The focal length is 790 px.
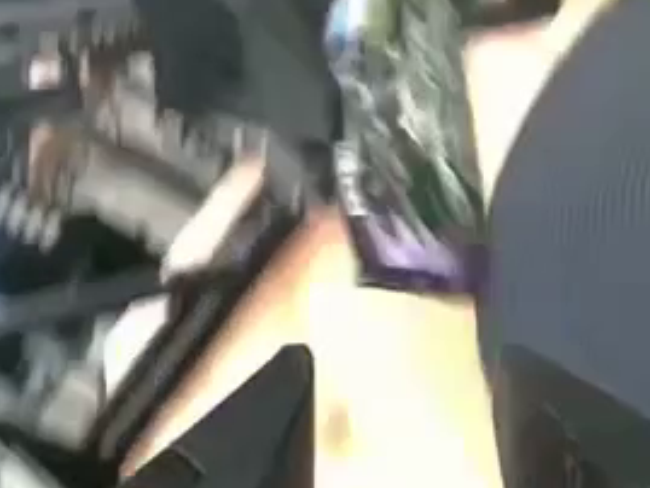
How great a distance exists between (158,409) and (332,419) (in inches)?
9.20

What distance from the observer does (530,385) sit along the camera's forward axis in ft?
0.299

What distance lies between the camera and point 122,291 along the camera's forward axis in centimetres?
61.1

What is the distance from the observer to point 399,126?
14.2 centimetres

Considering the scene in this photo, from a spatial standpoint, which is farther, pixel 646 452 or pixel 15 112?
pixel 15 112

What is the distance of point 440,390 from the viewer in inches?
16.58

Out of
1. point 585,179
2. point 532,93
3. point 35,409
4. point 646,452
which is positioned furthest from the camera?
point 35,409

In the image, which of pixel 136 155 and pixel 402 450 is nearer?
pixel 402 450

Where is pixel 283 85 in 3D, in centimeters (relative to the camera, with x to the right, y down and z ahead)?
(-1.0, -3.7, 18.4)

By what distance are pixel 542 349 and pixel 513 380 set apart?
0.968 ft

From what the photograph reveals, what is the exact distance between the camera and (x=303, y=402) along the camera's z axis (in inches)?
3.33

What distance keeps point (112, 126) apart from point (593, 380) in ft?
5.571

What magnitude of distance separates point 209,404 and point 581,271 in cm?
33.4

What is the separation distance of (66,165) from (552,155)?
1634 mm

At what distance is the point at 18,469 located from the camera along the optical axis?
2.049ft

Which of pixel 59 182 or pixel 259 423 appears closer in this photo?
pixel 259 423

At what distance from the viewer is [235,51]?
201 millimetres

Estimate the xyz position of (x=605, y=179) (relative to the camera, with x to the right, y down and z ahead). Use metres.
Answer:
(0.144, -0.033, 0.399)

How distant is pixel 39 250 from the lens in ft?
6.222

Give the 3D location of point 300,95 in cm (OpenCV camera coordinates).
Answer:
(-0.5, -3.4, 17.8)

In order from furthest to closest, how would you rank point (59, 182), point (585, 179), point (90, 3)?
point (59, 182), point (585, 179), point (90, 3)

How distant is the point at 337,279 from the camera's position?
0.555 m

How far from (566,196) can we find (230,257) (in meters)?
0.303
